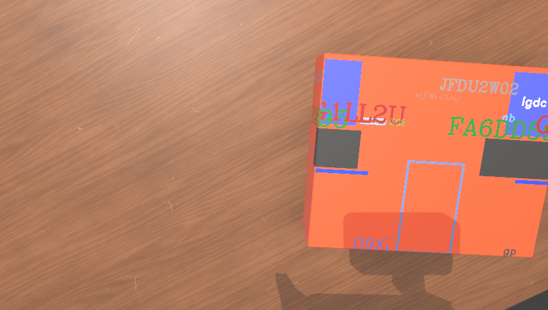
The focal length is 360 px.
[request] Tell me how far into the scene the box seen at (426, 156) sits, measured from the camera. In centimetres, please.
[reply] Looks like 27.5 cm.
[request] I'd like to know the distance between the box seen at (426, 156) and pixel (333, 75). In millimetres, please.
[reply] That's roughly 94 mm.
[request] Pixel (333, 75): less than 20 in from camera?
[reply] Yes
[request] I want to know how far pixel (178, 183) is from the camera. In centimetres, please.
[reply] 31.8 cm or so.
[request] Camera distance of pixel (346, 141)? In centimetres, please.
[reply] Its depth is about 27.1 cm.
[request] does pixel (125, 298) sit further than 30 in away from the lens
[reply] No
